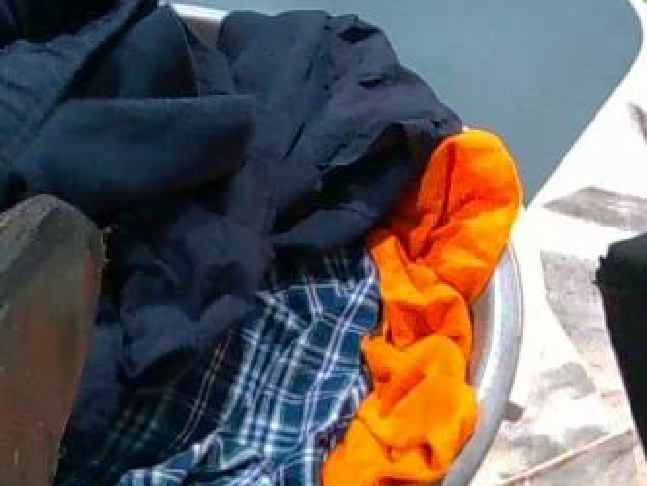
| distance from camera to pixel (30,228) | 85 millimeters |
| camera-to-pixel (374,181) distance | 372 millimeters |
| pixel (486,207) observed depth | 368 millimeters |
